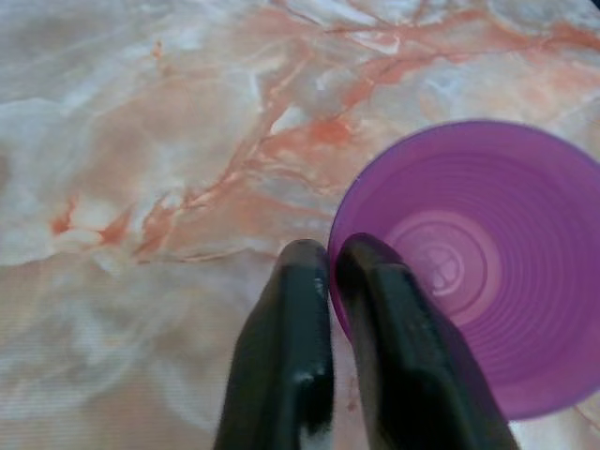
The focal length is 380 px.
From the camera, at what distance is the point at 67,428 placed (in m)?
0.135

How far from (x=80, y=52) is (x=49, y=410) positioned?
0.212m

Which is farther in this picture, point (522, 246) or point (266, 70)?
point (266, 70)

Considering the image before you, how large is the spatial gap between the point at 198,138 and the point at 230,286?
9.3cm

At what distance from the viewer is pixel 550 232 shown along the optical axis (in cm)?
12.7

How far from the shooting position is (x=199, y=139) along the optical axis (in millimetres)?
215

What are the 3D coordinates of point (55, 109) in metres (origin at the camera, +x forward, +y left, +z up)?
(0.213, 0.137, 0.067)

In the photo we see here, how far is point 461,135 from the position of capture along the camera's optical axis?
0.398 feet

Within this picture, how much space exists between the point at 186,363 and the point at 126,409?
26 millimetres

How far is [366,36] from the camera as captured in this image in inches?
11.76

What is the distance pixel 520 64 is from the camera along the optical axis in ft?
1.022

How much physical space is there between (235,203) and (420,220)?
0.310ft

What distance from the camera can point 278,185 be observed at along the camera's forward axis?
205mm

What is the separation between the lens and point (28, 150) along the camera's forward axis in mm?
195

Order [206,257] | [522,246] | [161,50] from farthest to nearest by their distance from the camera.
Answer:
[161,50] > [206,257] > [522,246]

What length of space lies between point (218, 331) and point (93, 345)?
49 millimetres

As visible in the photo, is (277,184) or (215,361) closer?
(215,361)

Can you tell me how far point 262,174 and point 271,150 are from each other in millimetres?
19

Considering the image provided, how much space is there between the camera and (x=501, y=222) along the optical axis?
13.9cm

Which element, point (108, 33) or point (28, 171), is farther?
point (108, 33)

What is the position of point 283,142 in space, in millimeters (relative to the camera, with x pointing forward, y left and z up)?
(223, 9, 50)

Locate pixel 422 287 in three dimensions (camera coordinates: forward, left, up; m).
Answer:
(0.075, -0.025, -0.012)

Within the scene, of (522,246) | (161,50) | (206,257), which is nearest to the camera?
(522,246)
